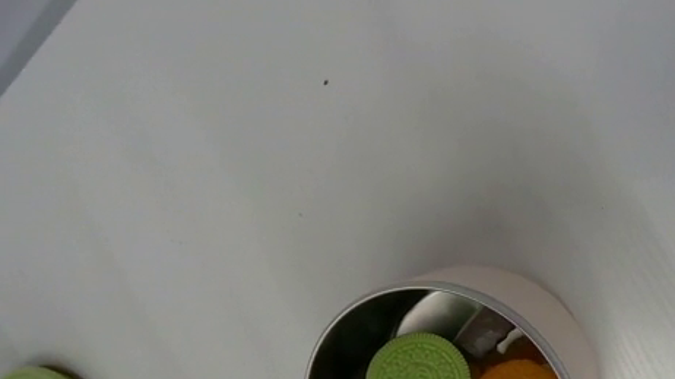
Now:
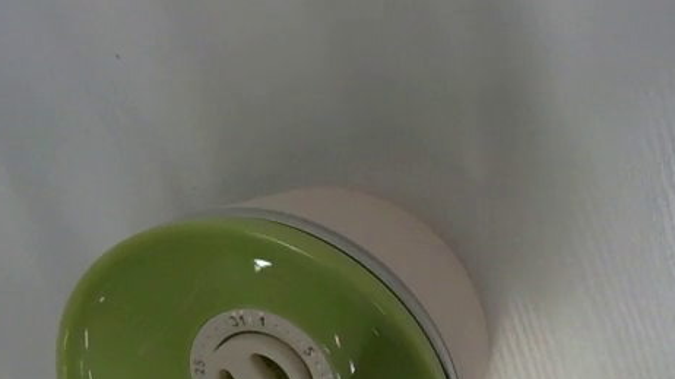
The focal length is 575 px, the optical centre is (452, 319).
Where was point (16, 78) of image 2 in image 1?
[240, 239]
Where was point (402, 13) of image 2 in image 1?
[494, 144]
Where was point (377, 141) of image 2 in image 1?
[488, 235]
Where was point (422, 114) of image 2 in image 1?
[518, 210]
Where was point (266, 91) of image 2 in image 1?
[405, 215]
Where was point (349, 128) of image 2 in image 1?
[467, 229]
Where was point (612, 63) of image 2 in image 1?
[653, 146]
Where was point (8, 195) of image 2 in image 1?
[234, 320]
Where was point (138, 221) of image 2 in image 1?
[322, 324]
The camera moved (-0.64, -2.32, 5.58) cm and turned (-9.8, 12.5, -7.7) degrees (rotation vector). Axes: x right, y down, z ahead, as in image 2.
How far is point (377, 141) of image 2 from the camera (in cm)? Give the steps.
In image 1: (488, 235)
Lens distortion: small
With the camera's turn undone = (488, 235) rotated by (9.8, -12.5, 7.7) degrees = (379, 127)
Disparity in y = 127 - 141 = -14 px
Pixels from centre = 127 - 319 = -192 px
Depth = (focal length · move down - pixels from centre · move ahead) / disparity = (575 · (-2.32) - (-192) · 5.58) / (-14) = (-1334 - (-1071.36)) / (-14) = -262.64 / (-14) = 18.8 cm
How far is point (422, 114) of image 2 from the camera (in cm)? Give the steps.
In image 1: (518, 210)
Lens distortion: small
With the camera's turn undone = (518, 210) rotated by (9.8, -12.5, 7.7) degrees = (414, 106)
Disparity in x = 414 - 422 = -8 px, too small to triangulate
Depth by eye ≈ 18.7 cm
